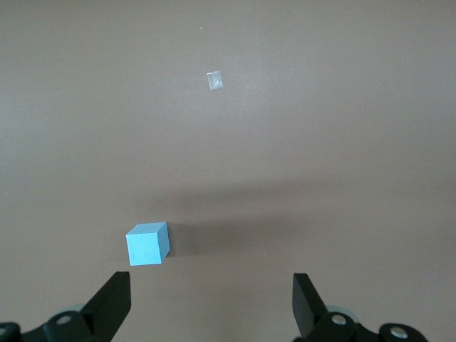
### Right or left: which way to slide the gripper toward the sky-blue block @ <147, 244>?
left

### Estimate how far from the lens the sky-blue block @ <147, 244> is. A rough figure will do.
492mm

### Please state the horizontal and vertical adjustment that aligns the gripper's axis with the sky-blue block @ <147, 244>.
left: 139mm, then down: 93mm

